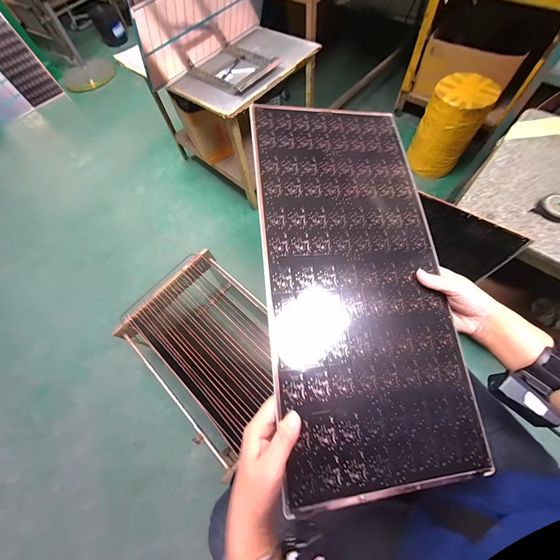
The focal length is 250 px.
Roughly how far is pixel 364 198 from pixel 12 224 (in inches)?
72.09

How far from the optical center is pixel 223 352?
724mm

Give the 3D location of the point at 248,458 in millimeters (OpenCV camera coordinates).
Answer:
(-32, 183, 263)

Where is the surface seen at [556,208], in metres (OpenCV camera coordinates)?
(0.567, -0.146, 0.518)

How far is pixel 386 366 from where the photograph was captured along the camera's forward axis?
0.309 m

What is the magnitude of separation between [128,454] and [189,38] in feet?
4.467

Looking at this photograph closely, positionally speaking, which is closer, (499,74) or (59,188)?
(499,74)

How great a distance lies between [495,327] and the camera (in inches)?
13.17

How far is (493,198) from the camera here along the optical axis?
0.544m

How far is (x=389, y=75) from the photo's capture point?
138.1cm

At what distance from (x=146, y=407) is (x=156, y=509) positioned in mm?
305

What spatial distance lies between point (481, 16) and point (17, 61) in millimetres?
2526

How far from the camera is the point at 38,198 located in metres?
1.411

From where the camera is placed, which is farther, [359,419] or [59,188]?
[59,188]

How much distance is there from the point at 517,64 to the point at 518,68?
1.8cm

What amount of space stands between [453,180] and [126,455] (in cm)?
173.1

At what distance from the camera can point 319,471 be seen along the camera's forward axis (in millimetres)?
270

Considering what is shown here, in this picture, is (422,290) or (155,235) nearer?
(422,290)

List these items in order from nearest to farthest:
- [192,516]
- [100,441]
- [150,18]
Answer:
[150,18] → [192,516] → [100,441]

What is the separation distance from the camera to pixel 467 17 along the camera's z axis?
987mm

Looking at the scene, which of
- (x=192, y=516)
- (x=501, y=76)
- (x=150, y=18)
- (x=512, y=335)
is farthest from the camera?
(x=501, y=76)

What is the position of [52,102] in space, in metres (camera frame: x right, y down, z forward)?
(-1.552, -1.217, 1.738)

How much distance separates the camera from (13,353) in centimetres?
105.1
